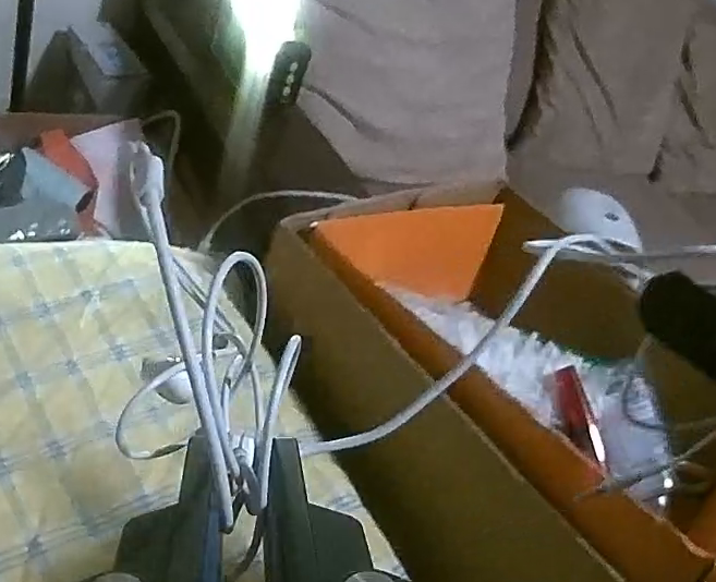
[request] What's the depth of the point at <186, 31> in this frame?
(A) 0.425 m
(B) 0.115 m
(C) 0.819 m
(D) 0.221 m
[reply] (C)
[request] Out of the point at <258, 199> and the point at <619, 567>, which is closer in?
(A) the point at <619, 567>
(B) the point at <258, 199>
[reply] (A)
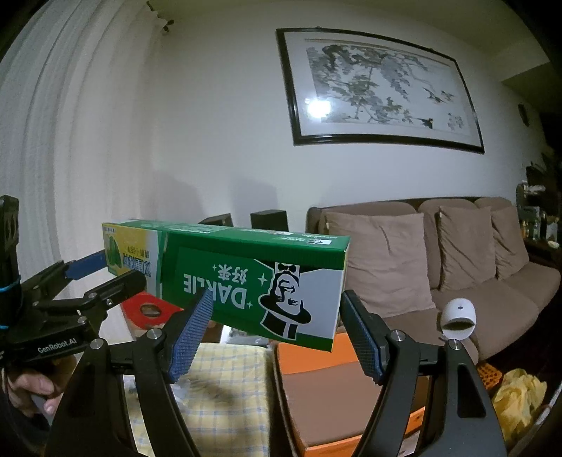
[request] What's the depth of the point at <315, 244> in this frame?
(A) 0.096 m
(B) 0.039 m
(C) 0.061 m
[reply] (A)
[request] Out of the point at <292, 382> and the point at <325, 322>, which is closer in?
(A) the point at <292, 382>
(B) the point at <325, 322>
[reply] (B)
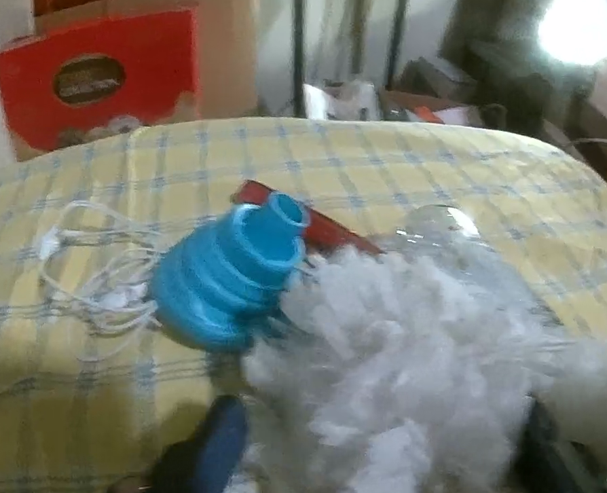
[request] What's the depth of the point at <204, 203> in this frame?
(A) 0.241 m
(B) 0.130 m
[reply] (A)
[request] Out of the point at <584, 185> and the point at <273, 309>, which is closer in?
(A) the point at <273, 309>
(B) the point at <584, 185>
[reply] (A)
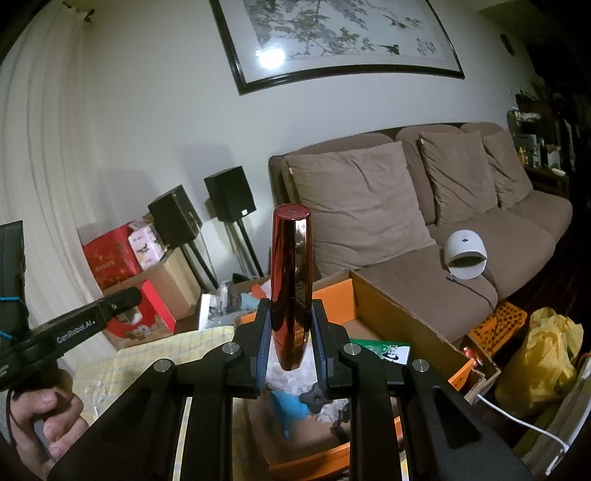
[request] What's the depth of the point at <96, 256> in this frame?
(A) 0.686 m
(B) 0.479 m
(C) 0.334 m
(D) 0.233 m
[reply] (A)
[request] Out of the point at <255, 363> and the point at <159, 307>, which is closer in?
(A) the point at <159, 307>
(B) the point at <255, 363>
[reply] (B)
